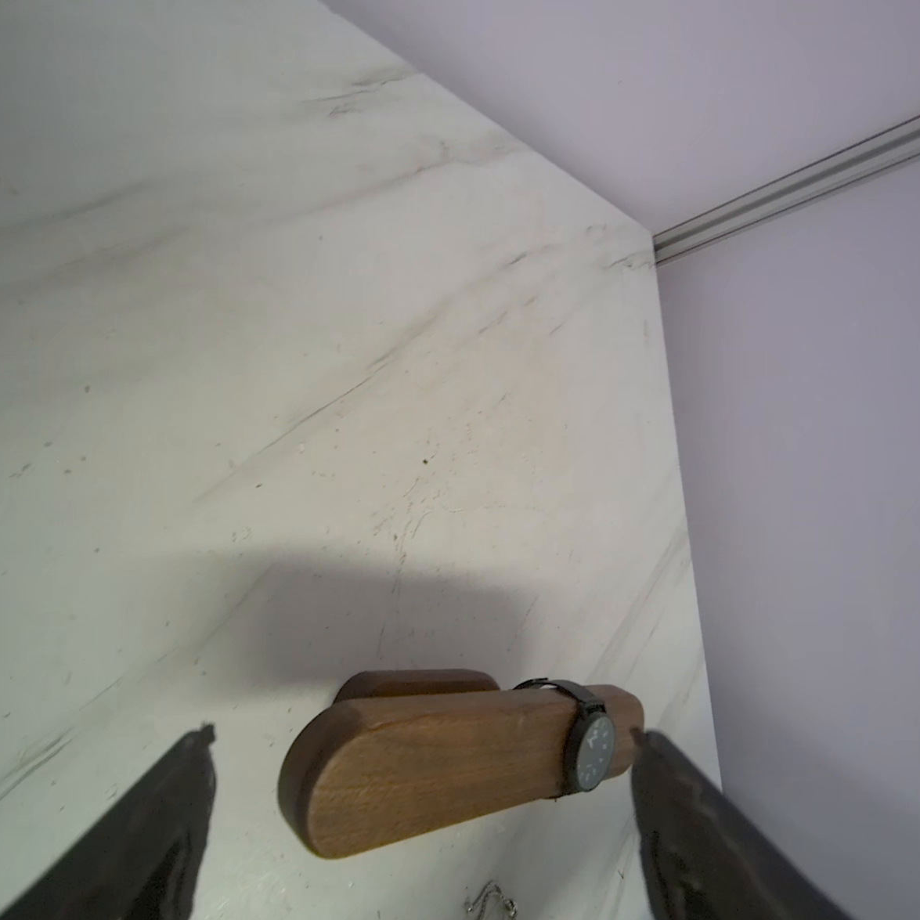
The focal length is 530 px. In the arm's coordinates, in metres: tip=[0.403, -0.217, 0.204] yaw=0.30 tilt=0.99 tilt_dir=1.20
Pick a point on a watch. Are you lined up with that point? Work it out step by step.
Watch: at (591, 735)
Spot straight below the gripper: (134, 673)
Offset right in the image ≈ 0.209 m
Offset up in the image ≈ -0.039 m
Image right, in the arm's axes = (cos(yaw), sin(yaw)) = (cos(0.30), sin(0.30)) = (0.955, 0.296)
Image up, in the arm's axes = (-sin(yaw), cos(yaw)) = (-0.296, 0.955)
Move = offset right · image right + offset up · image up = 0.209 · (0.955, 0.296) + (-0.039) · (-0.296, 0.955) = (0.211, 0.025) m
Target = tip + move = (0.403, -0.217) + (0.211, 0.025) = (0.614, -0.192) m
Length of the move = √(0.211² + 0.025²) = 0.212 m
Lined up (within 0.02 m)? 0.212 ≥ 0.02, so no
